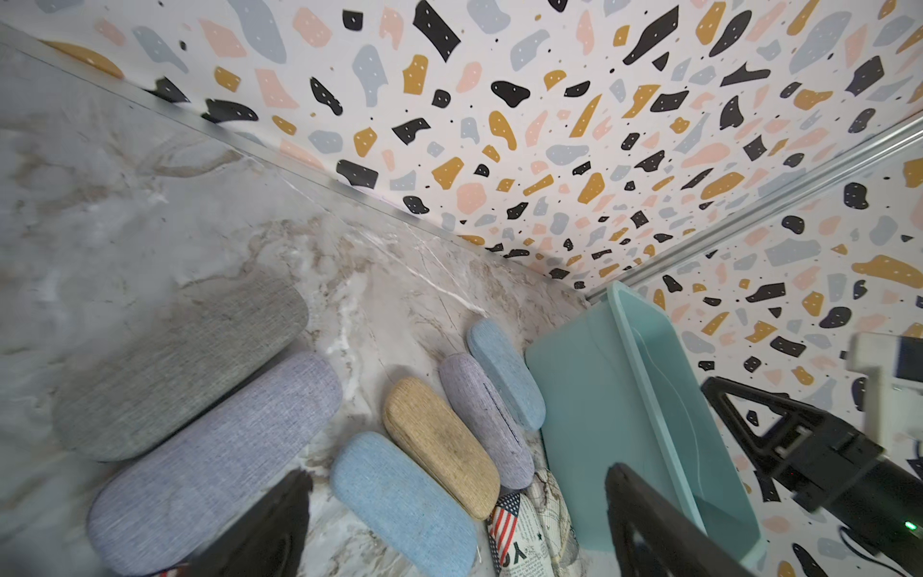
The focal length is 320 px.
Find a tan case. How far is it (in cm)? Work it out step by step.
Location: (428, 429)
Edges: (390, 393), (497, 496)
Span in the image = √((497 - 390)² + (496 - 393)²) = 149 px
Real span ≈ 15.6 cm
Distance from the camera = focal length · real span / span in the image = 320 · 15.6 / 149 = 33.5 cm
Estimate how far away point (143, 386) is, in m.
0.20
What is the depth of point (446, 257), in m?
0.50
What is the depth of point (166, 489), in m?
0.19
